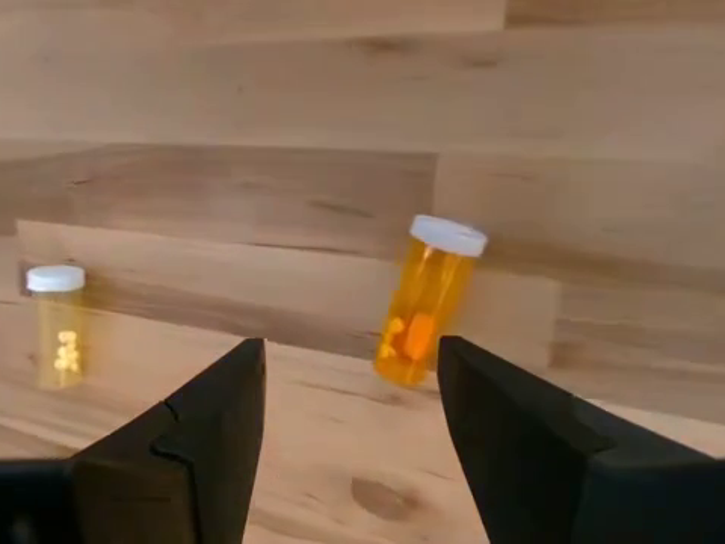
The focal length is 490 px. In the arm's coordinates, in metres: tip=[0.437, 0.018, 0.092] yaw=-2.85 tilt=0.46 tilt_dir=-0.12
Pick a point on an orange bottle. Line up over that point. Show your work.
Orange bottle: pixel (426, 302)
Spot straight below the gripper: (432, 286)
Gap right in the picture ≈ -0.002 m
Gap up in the picture ≈ -0.007 m
Picture right, in the arm's axes = (cos(yaw), sin(yaw)) = (cos(-2.85), sin(-2.85)) = (-0.958, -0.287)
Picture up, in the arm's axes = (-sin(yaw), cos(yaw)) = (0.287, -0.958)
Move = gap right * picture right + gap up * picture up = -0.002 * (-0.958, -0.287) + (-0.007) * (0.287, -0.958) = (0.000, 0.007) m
Target = tip + move = (0.437, 0.018) + (0.000, 0.007) = (0.437, 0.025) m
Length of the move = sqrt(0.000^2 + 0.007^2) = 0.007 m
Lined up before the move (within 0.02 m)? 0.007 < 0.02, so yes
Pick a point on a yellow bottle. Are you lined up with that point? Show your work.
Yellow bottle: pixel (55, 321)
Spot straight below the gripper: (432, 286)
Gap right in the picture ≈ -0.200 m
Gap up in the picture ≈ -0.035 m
Picture right, in the arm's axes = (cos(yaw), sin(yaw)) = (cos(-2.85), sin(-2.85)) = (-0.958, -0.287)
Picture up, in the arm's axes = (-sin(yaw), cos(yaw)) = (0.287, -0.958)
Move = gap right * picture right + gap up * picture up = -0.200 * (-0.958, -0.287) + (-0.035) * (0.287, -0.958) = (0.182, 0.091) m
Target = tip + move = (0.437, 0.018) + (0.182, 0.091) = (0.619, 0.109) m
Length of the move = sqrt(0.182^2 + 0.091^2) = 0.203 m
Lined up (within 0.02 m)? 0.203 >= 0.02, so no
